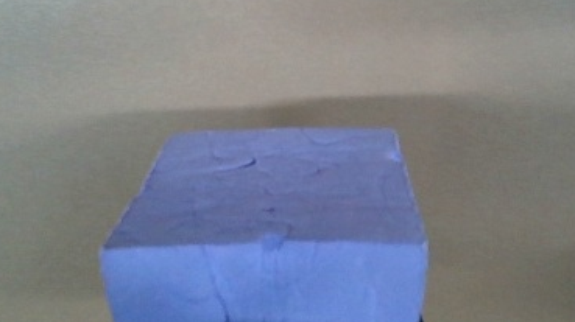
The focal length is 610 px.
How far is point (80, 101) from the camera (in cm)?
21.5
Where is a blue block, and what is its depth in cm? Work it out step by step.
Pixel: (267, 257)
Edges: (108, 297), (423, 297)
Apparent span = 423 - 108 = 315 px
Real span ≈ 5.9 cm
Depth = focal length · real span / apparent span = 610 · 5.9 / 315 = 11.4 cm
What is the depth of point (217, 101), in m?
0.216
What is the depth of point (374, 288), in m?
0.112
